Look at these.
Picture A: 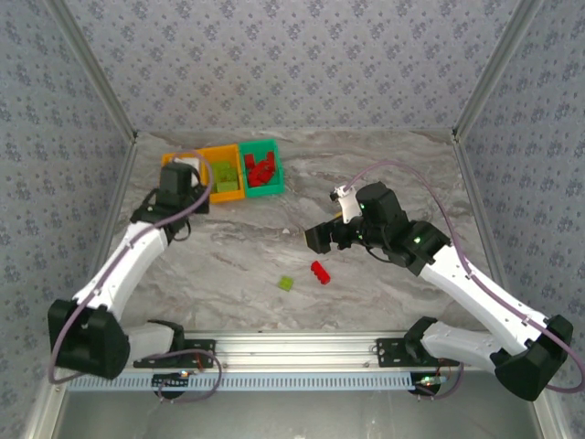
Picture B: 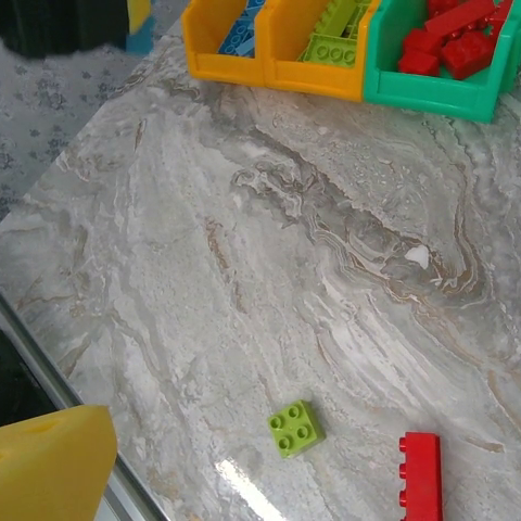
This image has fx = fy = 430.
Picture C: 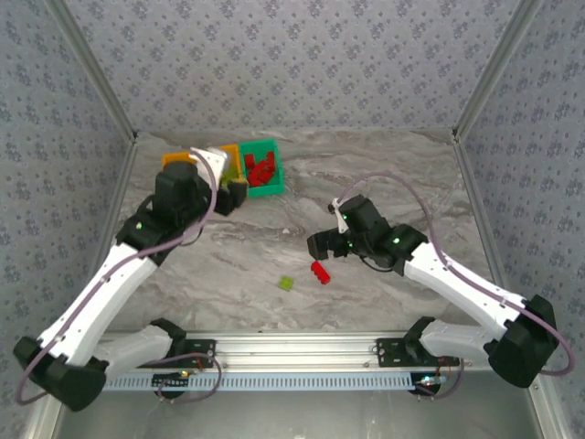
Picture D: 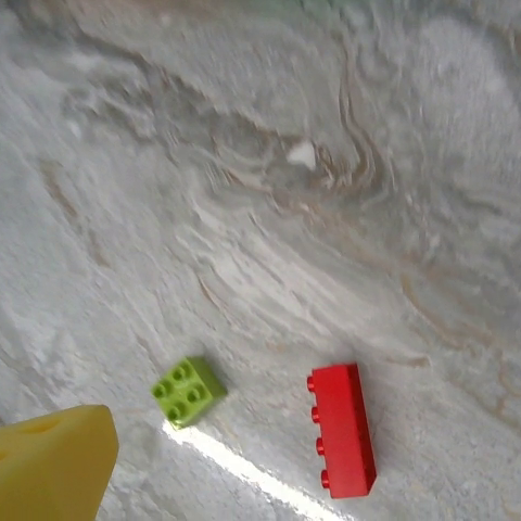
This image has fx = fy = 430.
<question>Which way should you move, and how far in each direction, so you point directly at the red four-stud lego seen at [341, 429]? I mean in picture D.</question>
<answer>Right: 0.011 meters, down: 0.096 meters.</answer>
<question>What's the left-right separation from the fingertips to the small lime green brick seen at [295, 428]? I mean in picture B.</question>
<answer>Left: 0.016 meters.</answer>
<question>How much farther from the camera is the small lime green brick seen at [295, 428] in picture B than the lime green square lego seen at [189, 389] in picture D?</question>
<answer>0.064 meters.</answer>
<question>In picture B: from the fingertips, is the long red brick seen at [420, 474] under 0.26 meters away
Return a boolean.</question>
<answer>True</answer>
